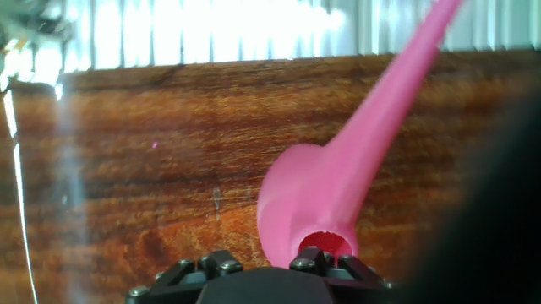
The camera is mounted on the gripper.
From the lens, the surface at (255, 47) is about 52.1 centimeters away.
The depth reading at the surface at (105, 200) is 52.1 centimeters.
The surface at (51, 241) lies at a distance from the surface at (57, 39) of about 27.4 centimeters.
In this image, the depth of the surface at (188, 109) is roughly 52.0 centimeters.
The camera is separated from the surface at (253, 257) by 52.6 centimeters.
